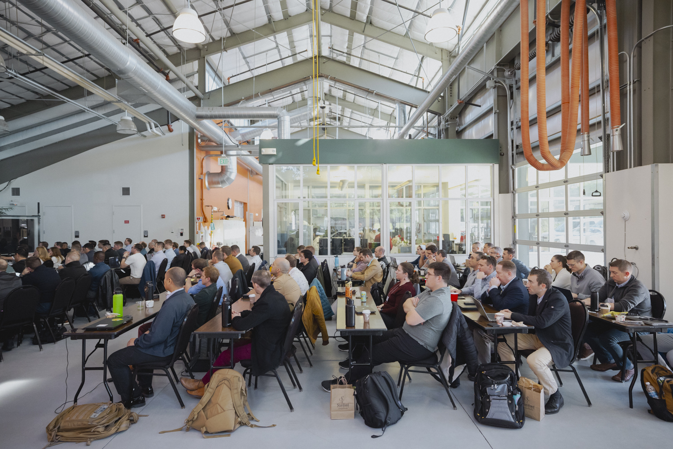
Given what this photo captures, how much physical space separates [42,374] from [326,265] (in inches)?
174

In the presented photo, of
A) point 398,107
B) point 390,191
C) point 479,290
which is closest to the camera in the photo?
point 479,290

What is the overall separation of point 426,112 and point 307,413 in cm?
1164

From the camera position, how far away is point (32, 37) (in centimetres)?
834

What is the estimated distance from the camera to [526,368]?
4.27m

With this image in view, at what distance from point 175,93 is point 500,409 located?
8718 millimetres

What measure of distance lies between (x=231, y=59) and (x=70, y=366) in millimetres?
10304

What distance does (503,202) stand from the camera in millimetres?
9758

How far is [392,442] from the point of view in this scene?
2.86 m

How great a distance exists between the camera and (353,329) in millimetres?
3359

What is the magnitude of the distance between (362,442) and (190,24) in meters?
5.32

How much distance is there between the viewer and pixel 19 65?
9.19 m

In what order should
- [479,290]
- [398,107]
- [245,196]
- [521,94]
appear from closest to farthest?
[479,290]
[521,94]
[398,107]
[245,196]

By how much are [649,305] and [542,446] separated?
84.7 inches

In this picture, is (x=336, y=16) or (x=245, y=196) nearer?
(x=336, y=16)

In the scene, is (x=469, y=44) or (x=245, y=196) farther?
(x=245, y=196)

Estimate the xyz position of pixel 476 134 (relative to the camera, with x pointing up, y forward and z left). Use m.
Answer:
(2.60, 11.17, -4.04)

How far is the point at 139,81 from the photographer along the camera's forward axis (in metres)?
7.27

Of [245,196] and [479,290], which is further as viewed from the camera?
[245,196]

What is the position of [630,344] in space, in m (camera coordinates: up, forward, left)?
(-1.22, 3.92, -2.98)

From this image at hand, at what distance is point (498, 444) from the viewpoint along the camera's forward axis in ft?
9.25

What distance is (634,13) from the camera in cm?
537

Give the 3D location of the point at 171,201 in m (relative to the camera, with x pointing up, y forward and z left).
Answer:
(0.75, 12.73, 5.44)
